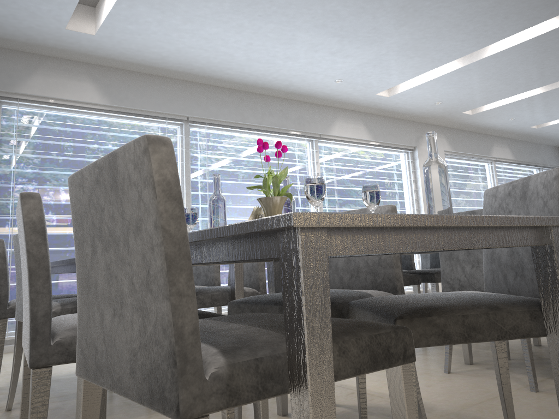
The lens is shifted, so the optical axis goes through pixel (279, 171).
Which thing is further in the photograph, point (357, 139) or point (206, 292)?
point (357, 139)

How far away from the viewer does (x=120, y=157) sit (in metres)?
0.74

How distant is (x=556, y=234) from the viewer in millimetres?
1048

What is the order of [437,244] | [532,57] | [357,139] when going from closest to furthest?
[437,244] → [532,57] → [357,139]

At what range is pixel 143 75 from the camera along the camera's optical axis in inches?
189

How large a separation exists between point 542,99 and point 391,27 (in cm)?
335

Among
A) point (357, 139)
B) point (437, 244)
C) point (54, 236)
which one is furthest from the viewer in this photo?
point (357, 139)

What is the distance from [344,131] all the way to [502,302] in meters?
5.23

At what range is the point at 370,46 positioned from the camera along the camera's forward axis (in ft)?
14.7

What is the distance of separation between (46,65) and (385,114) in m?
4.28

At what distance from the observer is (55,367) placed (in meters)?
3.04

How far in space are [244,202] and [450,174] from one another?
12.5 ft

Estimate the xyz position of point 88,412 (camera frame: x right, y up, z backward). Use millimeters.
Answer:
(-353, -445, -893)

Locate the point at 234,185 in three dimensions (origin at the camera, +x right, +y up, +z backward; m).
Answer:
(-0.50, -0.15, -5.35)

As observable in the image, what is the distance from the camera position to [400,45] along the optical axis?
4.49 m

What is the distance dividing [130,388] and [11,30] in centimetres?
393

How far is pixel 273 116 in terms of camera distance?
5627mm

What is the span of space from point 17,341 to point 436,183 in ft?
6.59

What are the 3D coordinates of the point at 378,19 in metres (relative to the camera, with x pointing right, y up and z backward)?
(0.81, 1.26, -3.99)

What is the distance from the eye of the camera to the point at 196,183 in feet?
16.7

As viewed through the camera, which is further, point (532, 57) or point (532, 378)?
point (532, 57)

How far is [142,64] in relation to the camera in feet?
15.1

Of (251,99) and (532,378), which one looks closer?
(532,378)
